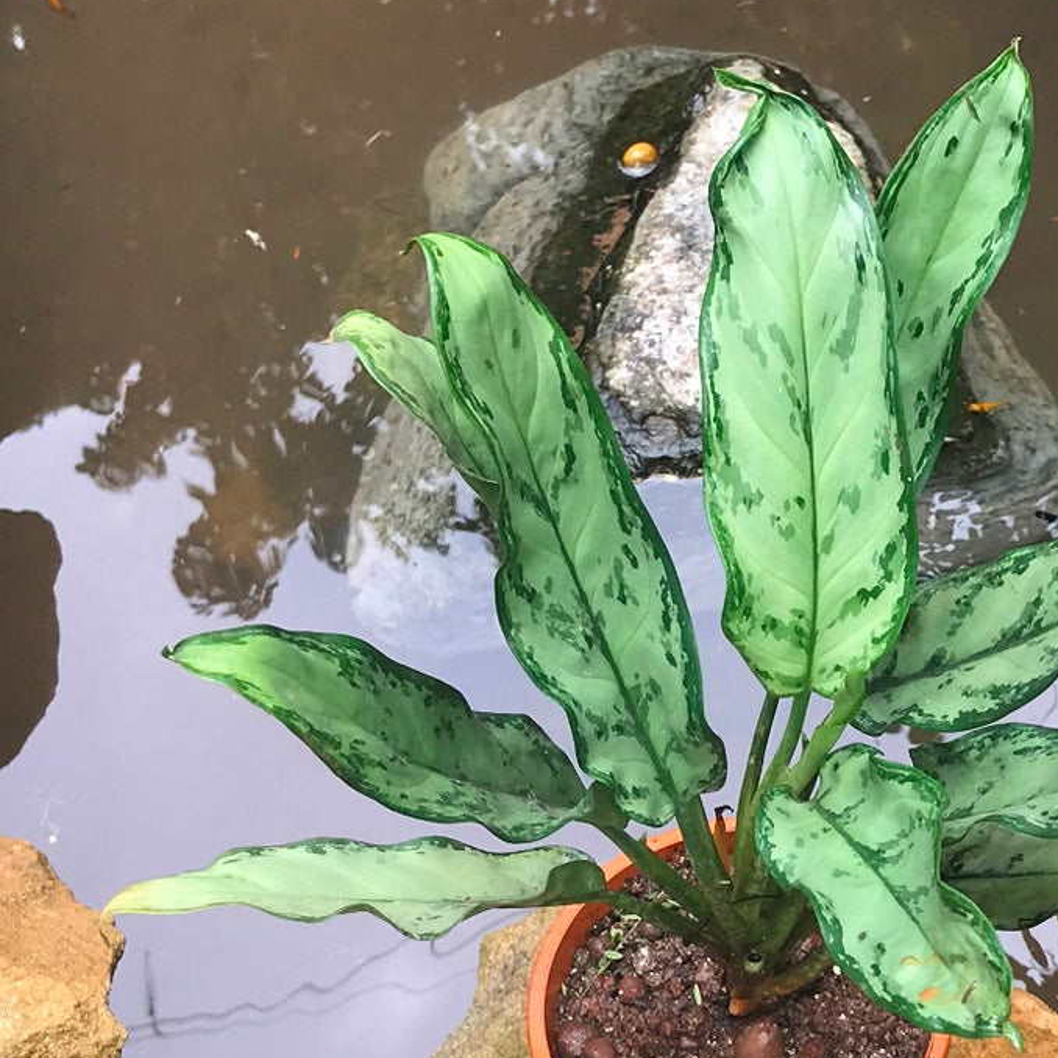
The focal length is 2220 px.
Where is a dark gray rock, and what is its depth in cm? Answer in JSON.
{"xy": [654, 328], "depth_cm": 115.2}
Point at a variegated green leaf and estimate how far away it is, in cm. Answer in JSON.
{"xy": [802, 406], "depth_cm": 72.5}
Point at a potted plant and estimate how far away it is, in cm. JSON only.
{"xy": [810, 648], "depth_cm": 75.8}
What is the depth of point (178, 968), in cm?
113.6
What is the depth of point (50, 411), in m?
1.294
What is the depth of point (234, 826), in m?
1.160
